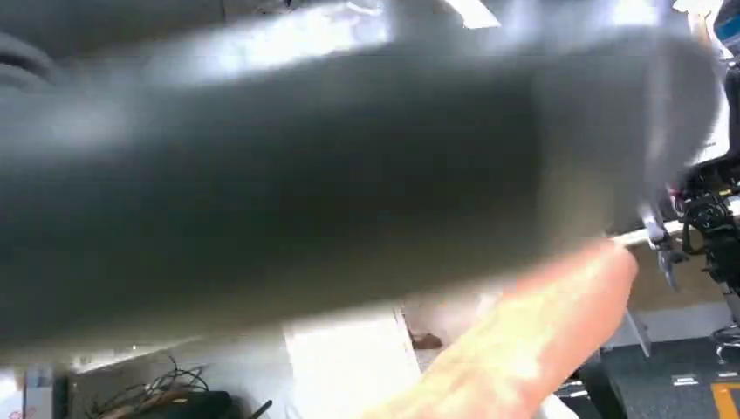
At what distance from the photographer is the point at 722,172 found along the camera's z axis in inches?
57.53

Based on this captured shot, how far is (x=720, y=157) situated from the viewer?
1.398m
